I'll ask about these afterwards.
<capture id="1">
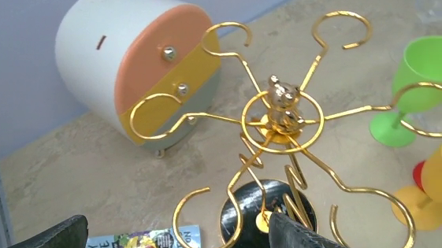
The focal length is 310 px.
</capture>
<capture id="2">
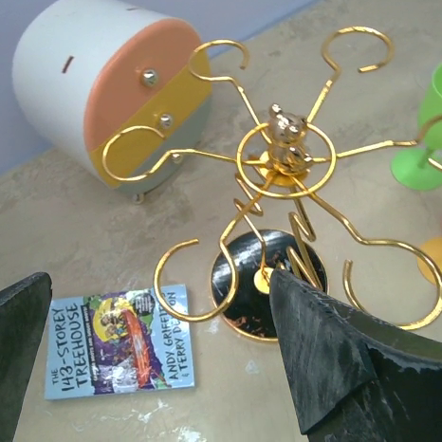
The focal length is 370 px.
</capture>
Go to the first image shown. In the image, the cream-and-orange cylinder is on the left.
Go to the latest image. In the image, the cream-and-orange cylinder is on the left.
